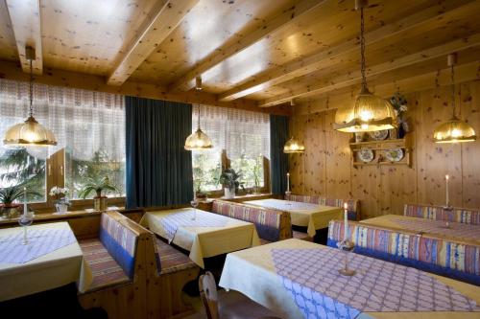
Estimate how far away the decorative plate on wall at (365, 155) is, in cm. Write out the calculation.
Endpoints: (356, 155), (375, 155)
Physical size ~ 30.6 cm
Size in pixels = 375 - 356 = 19 px
Focal length ~ 290 px
Distance from the camera = focal length * physical size / size in pixels = 290 * 30.6 / 19 = 467.1 cm
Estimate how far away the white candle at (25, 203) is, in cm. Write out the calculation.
Endpoints: (26, 187), (25, 216)
Physical size ~ 33.9 cm
Size in pixels = sqrt((26 - 25)**2 + (216 - 187)**2) = 29 px
Distance from the camera = focal length * physical size / size in pixels = 290 * 33.9 / 29 = 339.0 cm
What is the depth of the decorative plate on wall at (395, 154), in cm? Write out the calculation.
Endpoints: (384, 155), (404, 155)
Physical size ~ 31.0 cm
Size in pixels = 404 - 384 = 20 px
Distance from the camera = focal length * physical size / size in pixels = 290 * 31.0 / 20 = 449.5 cm
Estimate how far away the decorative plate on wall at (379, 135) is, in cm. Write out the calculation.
Endpoints: (368, 136), (388, 133)
Physical size ~ 32.0 cm
Size in pixels = sqrt((388 - 368)**2 + (136 - 133)**2) = 20 px
Distance from the camera = focal length * physical size / size in pixels = 290 * 32.0 / 20 = 464.0 cm
